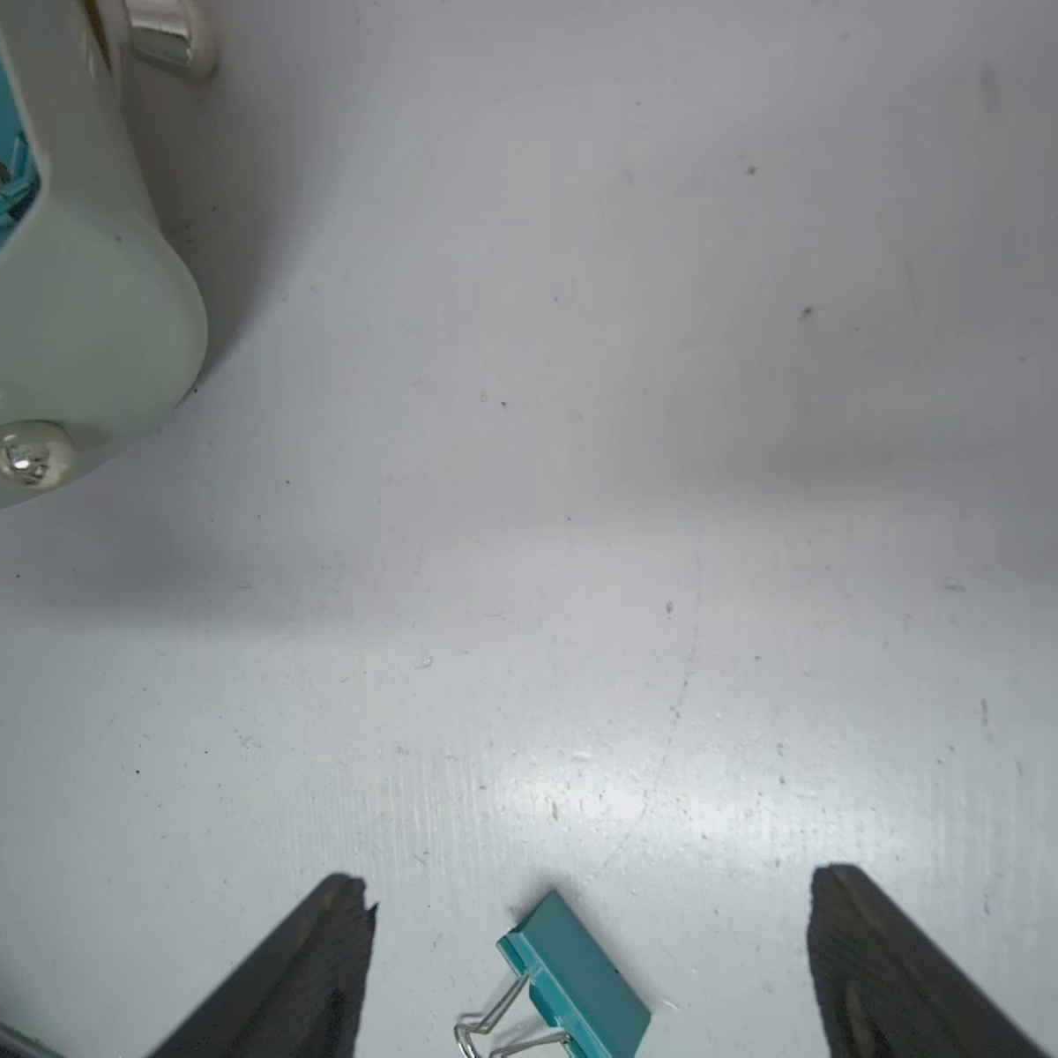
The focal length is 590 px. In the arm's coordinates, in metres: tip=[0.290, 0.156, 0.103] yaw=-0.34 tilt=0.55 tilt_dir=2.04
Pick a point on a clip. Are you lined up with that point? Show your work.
Clip: pixel (577, 979)
Going straight down, the gripper lands at: (667, 702)
Offset right in the image ≈ -0.024 m
Offset up in the image ≈ -0.085 m
Image right, in the arm's axes = (cos(yaw), sin(yaw)) = (cos(-0.34), sin(-0.34)) = (0.943, -0.333)
Image up, in the arm's axes = (-sin(yaw), cos(yaw)) = (0.333, 0.943)
Move = offset right × image right + offset up × image up = -0.024 × (0.943, -0.333) + (-0.085) × (0.333, 0.943) = (-0.051, -0.072) m
New position = tip + move = (0.290, 0.156) + (-0.051, -0.072) = (0.239, 0.084) m
Distance to move = √((-0.051)² + (-0.072)²) = 0.088 m
Lined up (within 0.02 m)? 0.088 ≥ 0.02, so no
